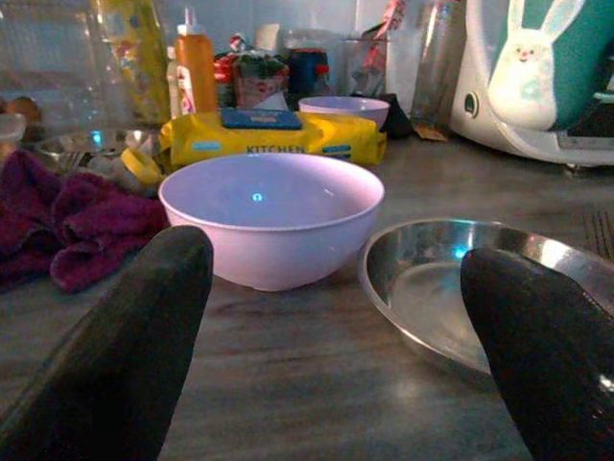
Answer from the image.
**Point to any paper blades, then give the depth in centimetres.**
not visible

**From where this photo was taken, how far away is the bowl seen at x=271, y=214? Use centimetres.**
29.5 cm

